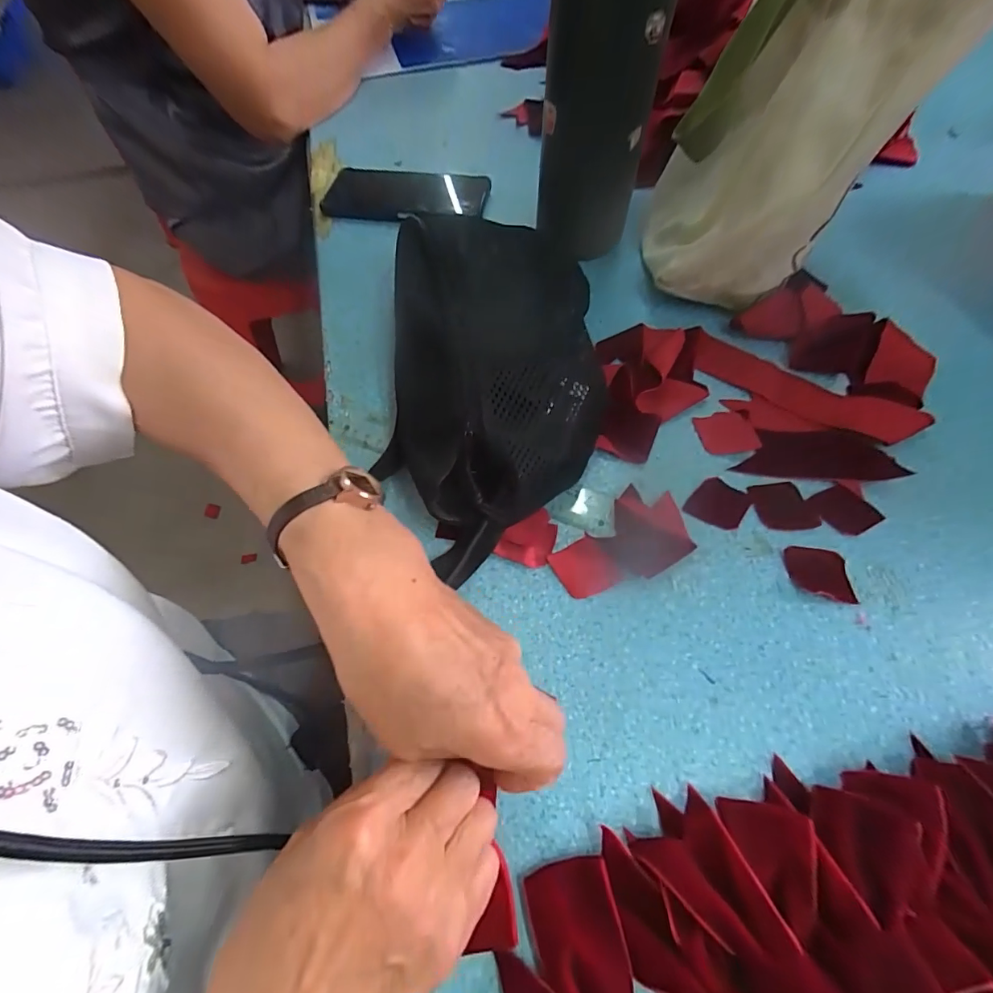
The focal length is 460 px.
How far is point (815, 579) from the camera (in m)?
0.277
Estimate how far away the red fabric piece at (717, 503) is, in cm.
30.5
